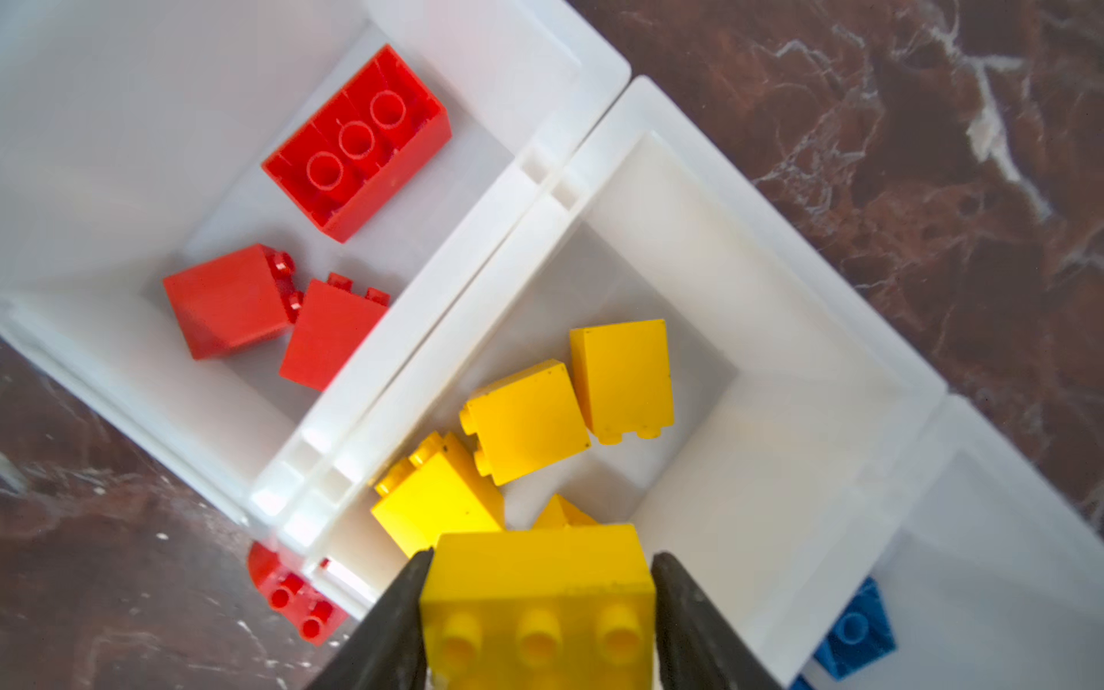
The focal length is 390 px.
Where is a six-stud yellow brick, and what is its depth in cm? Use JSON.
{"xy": [538, 602], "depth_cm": 7.3}
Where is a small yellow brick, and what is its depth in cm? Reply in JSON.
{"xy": [618, 355], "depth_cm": 14.6}
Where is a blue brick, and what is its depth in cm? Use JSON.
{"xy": [857, 643], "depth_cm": 17.2}
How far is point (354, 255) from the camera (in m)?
0.168
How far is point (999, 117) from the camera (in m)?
0.197
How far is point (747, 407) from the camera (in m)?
0.163
